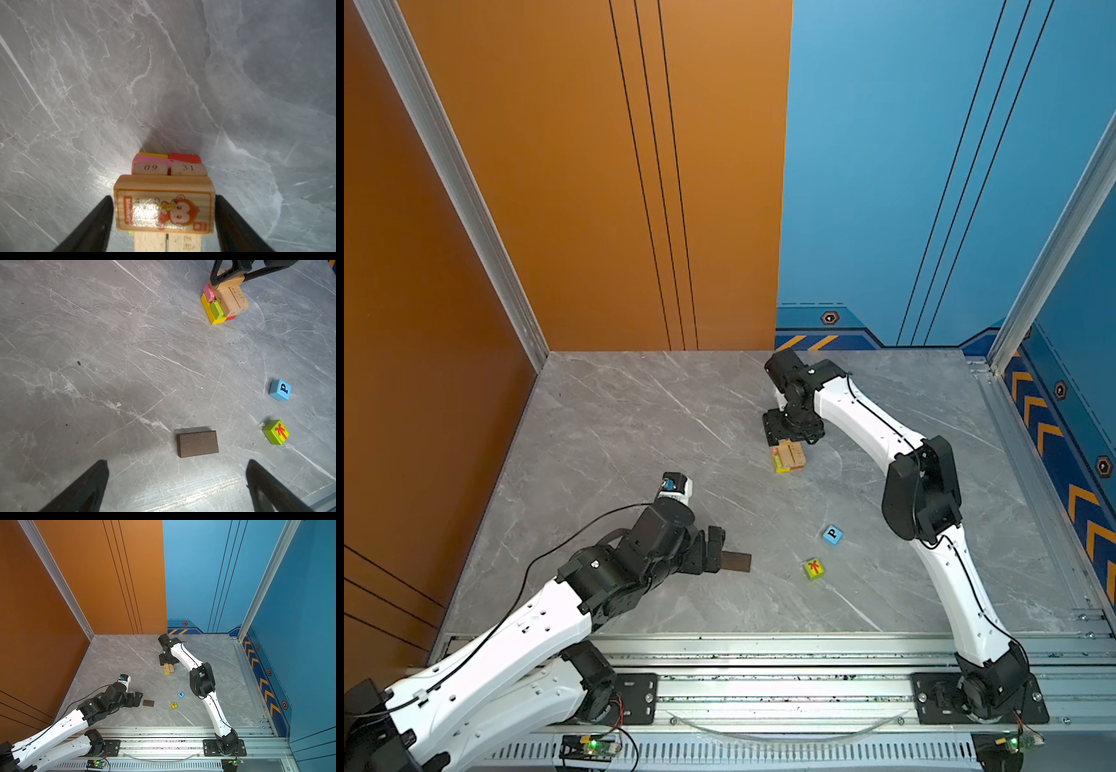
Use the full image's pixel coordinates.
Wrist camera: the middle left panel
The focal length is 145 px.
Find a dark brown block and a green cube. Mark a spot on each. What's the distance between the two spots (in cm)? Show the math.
Dark brown block: at (197, 443), depth ≈ 21.0 cm
Green cube: at (276, 432), depth ≈ 24.1 cm
Gap in the image plane ≈ 13.6 cm
Depth gap = 24.1 − 21.0 = 3.1 cm
Total distance = √(gap in the image plane² + depth gap²) = √(13.6² + 3.1²) = 13.9 cm
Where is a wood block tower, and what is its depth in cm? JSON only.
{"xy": [225, 302], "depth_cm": 25.8}
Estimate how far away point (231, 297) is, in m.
0.27
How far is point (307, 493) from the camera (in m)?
0.25
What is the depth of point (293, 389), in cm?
30.1
